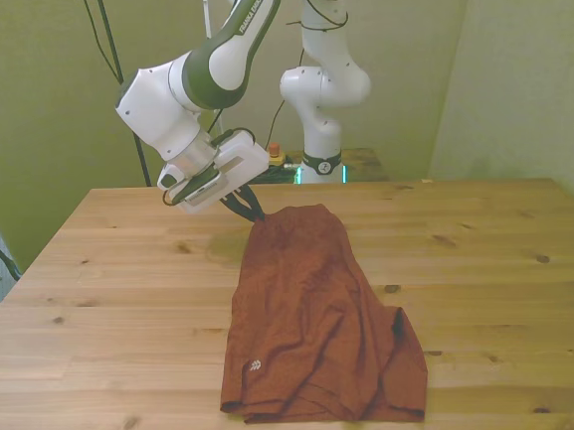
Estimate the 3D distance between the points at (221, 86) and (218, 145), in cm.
12.7
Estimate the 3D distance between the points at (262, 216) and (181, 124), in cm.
24.2
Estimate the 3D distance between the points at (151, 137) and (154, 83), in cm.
8.3
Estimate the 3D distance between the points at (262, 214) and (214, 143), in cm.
17.7
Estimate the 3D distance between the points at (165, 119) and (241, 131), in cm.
12.4
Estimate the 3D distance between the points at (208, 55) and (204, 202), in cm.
27.7
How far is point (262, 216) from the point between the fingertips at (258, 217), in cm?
1.9
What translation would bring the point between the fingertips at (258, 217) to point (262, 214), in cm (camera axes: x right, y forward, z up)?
0.8, -1.7, 0.8
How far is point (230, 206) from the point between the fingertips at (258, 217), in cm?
6.7
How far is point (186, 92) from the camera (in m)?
0.603
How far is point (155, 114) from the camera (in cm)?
61.1
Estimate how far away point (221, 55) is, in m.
0.571
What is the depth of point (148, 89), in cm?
60.3
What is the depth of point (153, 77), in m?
0.621
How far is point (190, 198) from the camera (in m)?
0.743
